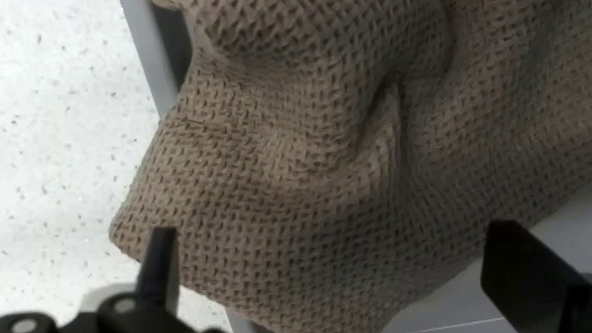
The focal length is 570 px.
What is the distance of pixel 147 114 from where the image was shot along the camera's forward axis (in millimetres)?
257

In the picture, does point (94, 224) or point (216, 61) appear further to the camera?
point (94, 224)

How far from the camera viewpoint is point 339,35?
7.31 inches

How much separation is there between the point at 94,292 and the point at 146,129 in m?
0.084

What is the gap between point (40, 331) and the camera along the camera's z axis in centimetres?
10.0

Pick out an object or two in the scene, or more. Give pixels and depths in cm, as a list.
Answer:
- brown cloth [344,143]: 20.5 cm

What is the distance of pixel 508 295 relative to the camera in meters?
0.152

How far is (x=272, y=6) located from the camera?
0.180m

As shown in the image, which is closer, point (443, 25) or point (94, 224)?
point (443, 25)

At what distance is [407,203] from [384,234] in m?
0.016

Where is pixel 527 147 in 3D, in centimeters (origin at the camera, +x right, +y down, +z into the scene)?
(9.2, -0.8, 24.4)

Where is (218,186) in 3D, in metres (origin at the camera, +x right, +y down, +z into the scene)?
(-0.030, 0.008, 0.215)

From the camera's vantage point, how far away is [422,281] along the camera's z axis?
249mm

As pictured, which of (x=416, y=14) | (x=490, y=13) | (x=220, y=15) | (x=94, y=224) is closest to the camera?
(x=220, y=15)

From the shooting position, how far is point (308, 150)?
8.25 inches

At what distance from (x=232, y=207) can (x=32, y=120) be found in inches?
4.51

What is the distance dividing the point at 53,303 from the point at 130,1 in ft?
0.583

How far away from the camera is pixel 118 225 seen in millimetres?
219
